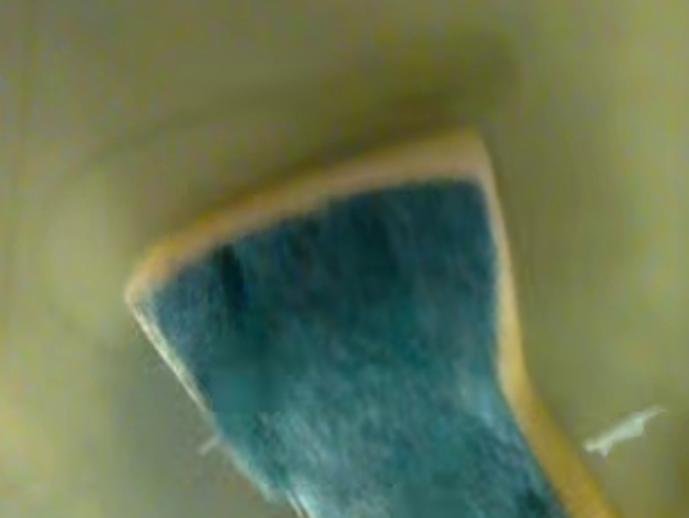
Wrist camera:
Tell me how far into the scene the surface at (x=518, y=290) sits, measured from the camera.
12.2 centimetres
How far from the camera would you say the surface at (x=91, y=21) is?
12.1 centimetres
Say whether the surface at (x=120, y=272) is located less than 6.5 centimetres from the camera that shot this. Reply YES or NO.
NO
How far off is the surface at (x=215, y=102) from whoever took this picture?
12.2 centimetres
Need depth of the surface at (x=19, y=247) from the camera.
12.9 centimetres
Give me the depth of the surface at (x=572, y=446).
12.7 centimetres
